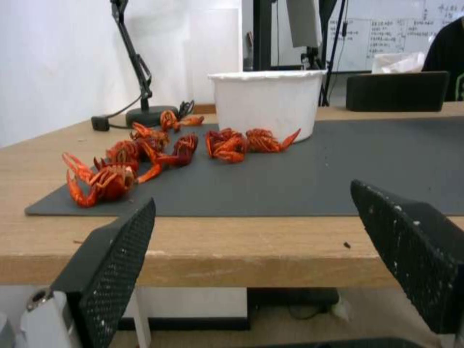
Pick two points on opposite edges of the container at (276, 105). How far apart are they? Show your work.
Physical size ≈ 18.0 cm
Edges: (216, 107), (317, 105)
Apparent size = √((317 − 216)² + (107 − 105)²) = 101 px
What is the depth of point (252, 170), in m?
0.320
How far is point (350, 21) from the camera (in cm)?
229.4
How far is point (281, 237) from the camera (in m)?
0.195
